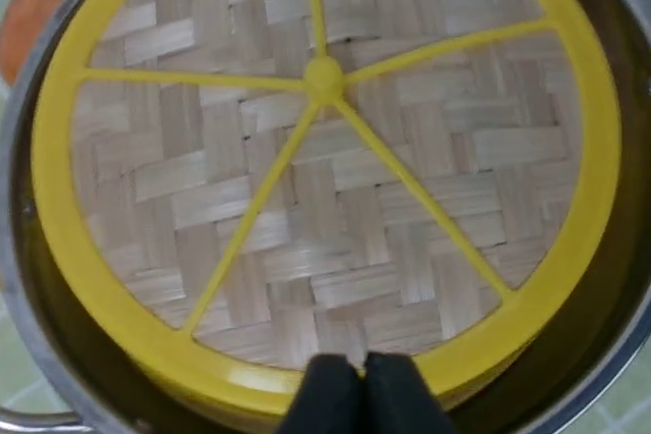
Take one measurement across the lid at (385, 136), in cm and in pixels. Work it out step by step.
Actual size ≈ 20.9 cm
Edges: (34, 176), (618, 111)
Apparent size = sqrt((618 - 34)^2 + (176 - 111)^2) = 588 px
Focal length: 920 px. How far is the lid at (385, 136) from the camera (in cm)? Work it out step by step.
Distance from the camera = focal length * actual size / apparent size = 920 * 20.9 / 588 = 32.7 cm
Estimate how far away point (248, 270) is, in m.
0.302
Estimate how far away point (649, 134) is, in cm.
35.3
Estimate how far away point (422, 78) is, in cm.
32.4
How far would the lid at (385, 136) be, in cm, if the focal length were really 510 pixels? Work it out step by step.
Distance from the camera = focal length * actual size / apparent size = 510 * 20.9 / 588 = 18.1 cm
